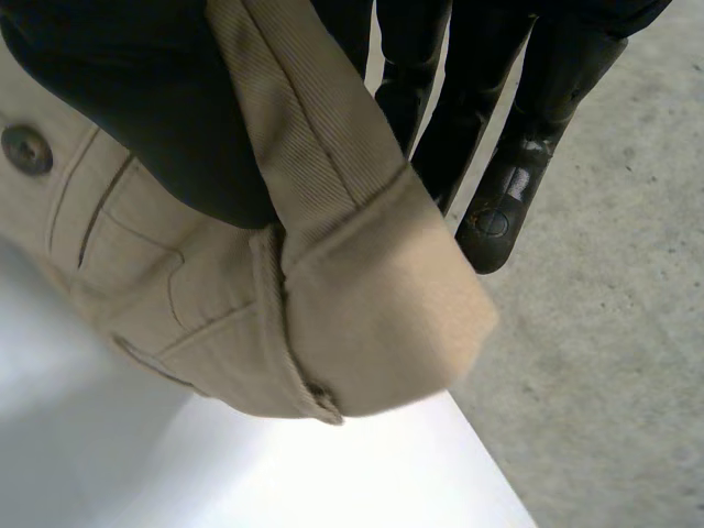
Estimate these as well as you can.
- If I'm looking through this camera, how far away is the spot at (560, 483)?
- 0.636 meters, roughly.
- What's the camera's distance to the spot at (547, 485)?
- I'd say 0.645 meters.
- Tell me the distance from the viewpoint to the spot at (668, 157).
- 0.553 meters.
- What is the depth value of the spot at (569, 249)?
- It's 0.607 meters away.
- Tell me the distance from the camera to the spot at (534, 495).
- That's 0.653 meters.
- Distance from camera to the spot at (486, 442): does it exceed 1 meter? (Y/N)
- N.
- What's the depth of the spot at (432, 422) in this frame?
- The camera is 0.596 meters from the spot at (432, 422).
